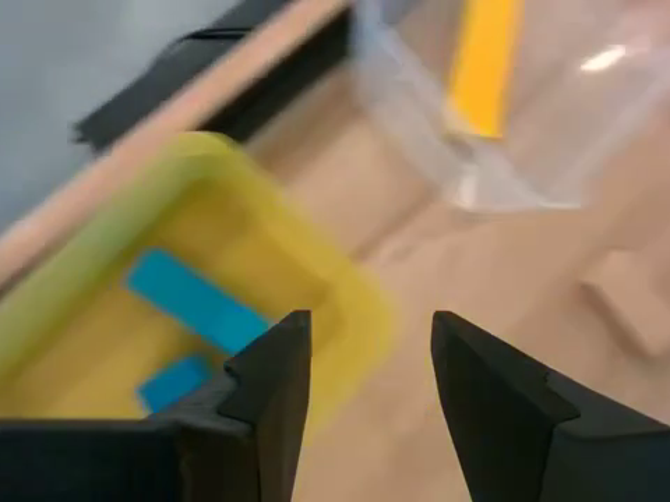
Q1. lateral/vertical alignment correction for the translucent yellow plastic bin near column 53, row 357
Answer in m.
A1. 0.159 left, then 0.075 down

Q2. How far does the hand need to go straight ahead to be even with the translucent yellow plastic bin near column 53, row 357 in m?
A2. 0.104

